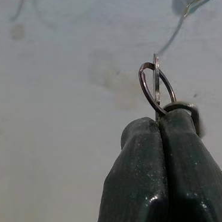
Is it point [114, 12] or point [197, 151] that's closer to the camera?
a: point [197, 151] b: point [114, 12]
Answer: a
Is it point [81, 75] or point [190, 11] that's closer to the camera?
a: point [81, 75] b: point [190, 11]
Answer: b
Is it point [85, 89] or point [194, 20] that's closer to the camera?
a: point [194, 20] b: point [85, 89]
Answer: a
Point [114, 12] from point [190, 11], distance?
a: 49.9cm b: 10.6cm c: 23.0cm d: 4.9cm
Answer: b
